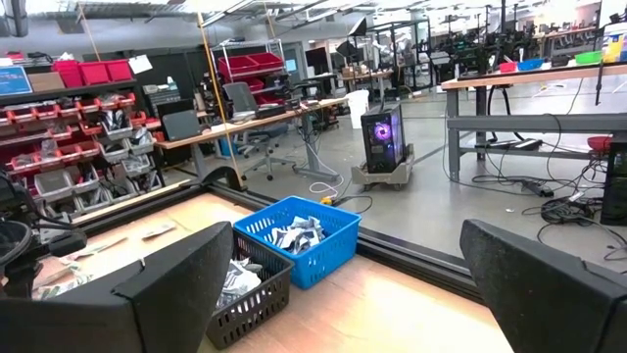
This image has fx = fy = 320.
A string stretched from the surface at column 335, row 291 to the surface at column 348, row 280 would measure 0.02 m.
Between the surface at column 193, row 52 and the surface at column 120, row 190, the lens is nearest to the surface at column 120, row 190.
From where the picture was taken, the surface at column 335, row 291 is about 0.37 m away.
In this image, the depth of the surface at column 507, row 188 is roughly 2.16 m.
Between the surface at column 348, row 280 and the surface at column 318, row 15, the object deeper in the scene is the surface at column 318, row 15.
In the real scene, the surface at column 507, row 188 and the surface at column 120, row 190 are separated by 2.85 m, point to point.
